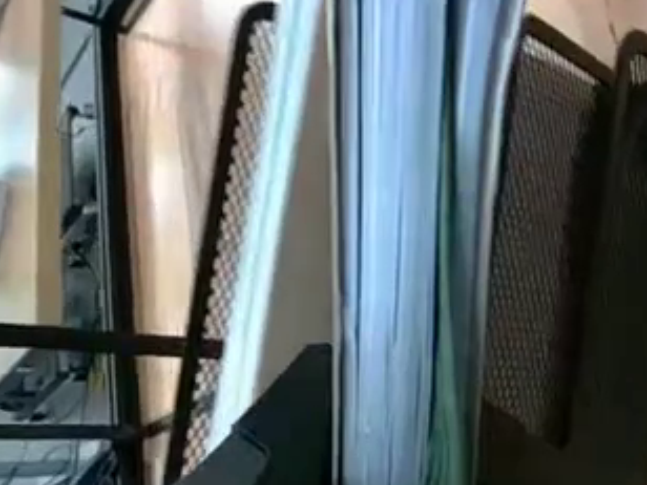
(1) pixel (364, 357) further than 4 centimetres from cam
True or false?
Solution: True
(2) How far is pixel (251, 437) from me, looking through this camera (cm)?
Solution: 7.2
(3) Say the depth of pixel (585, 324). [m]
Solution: 0.205
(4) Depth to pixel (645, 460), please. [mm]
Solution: 223
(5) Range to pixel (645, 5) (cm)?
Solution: 25.5
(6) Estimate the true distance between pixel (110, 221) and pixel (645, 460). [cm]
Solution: 49.1
